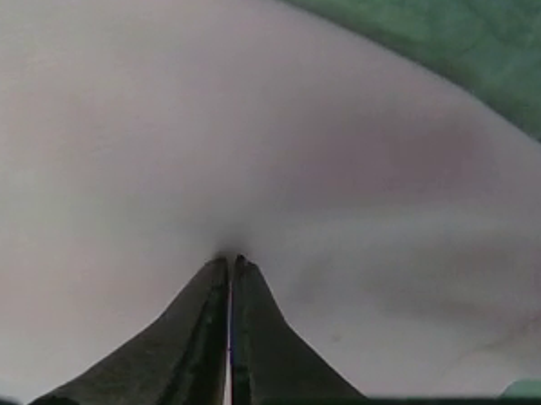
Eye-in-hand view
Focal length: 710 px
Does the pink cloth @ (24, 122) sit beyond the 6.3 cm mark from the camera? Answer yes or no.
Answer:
yes
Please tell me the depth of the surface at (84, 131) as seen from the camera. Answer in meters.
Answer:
0.127 m
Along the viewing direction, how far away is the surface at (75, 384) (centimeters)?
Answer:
8.5 cm
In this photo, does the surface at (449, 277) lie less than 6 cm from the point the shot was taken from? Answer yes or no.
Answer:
no
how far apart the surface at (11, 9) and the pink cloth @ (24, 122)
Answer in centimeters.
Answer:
2.1 cm
